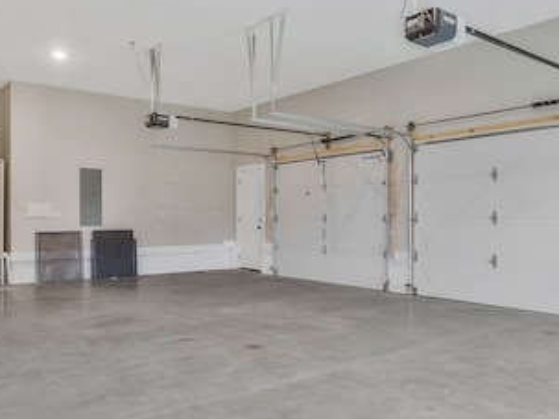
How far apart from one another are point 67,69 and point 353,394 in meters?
6.95

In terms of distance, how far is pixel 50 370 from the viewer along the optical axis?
3850 millimetres

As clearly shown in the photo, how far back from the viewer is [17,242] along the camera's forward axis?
8.86 m

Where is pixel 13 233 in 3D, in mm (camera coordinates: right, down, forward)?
(-4415, 412, 8825)

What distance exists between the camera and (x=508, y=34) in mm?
6466

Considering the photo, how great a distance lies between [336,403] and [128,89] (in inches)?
304

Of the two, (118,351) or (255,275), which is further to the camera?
(255,275)

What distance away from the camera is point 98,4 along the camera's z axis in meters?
5.66

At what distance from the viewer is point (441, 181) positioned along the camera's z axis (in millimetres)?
7207

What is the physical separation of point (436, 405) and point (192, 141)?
8.62 meters

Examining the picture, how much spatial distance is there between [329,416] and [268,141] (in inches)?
312

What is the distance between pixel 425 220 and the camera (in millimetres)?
7394

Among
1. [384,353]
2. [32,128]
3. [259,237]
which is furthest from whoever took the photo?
[259,237]

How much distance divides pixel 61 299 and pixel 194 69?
3892 millimetres

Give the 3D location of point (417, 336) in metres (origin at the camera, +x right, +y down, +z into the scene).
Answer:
(1.32, 1.21, 4.85)

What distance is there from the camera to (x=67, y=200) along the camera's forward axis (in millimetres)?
9317

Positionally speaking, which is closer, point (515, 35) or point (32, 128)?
point (515, 35)

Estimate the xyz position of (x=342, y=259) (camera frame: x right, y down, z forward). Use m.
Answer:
(1.07, 0.85, 8.73)

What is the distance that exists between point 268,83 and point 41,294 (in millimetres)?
4946

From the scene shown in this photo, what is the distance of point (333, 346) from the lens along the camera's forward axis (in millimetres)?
4513

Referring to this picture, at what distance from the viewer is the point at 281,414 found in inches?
116

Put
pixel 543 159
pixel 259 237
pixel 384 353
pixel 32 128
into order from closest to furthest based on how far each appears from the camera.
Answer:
1. pixel 384 353
2. pixel 543 159
3. pixel 32 128
4. pixel 259 237
